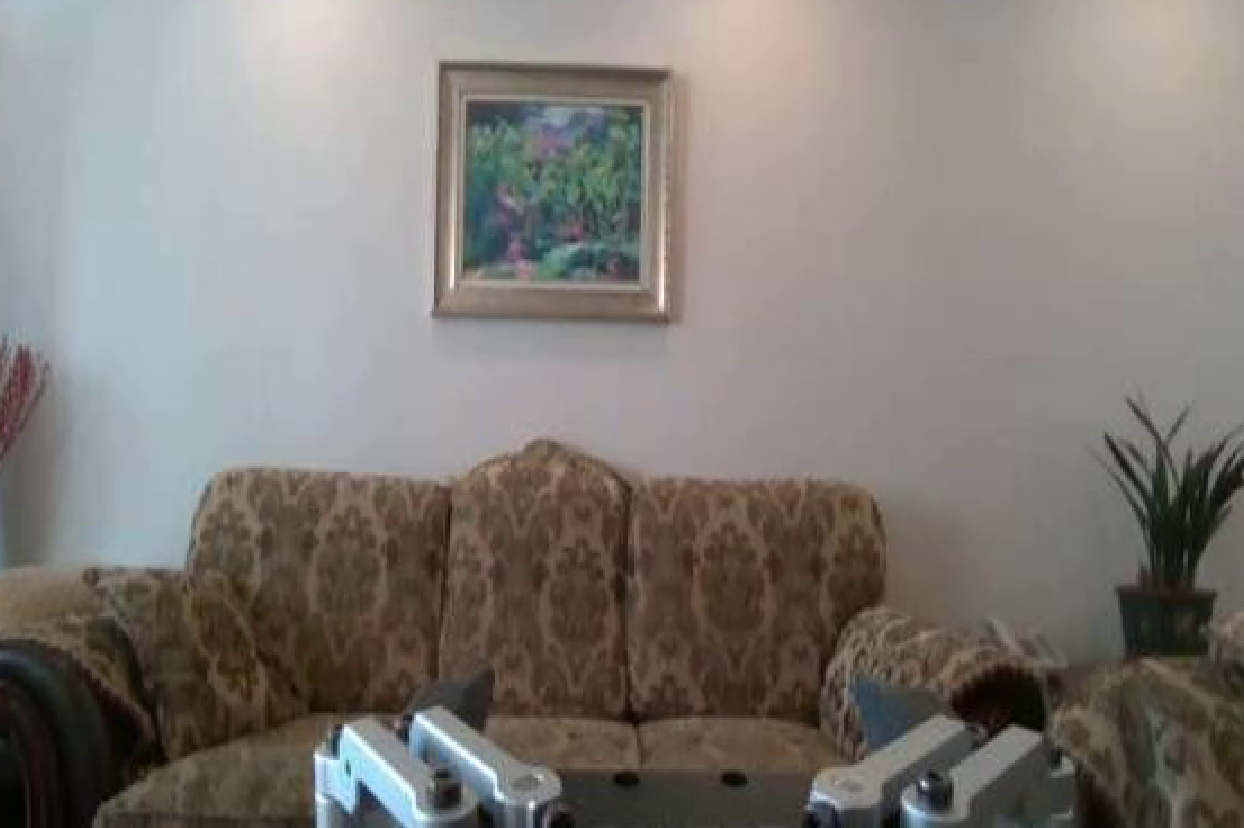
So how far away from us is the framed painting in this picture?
~8.1 ft
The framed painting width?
~2.5 ft
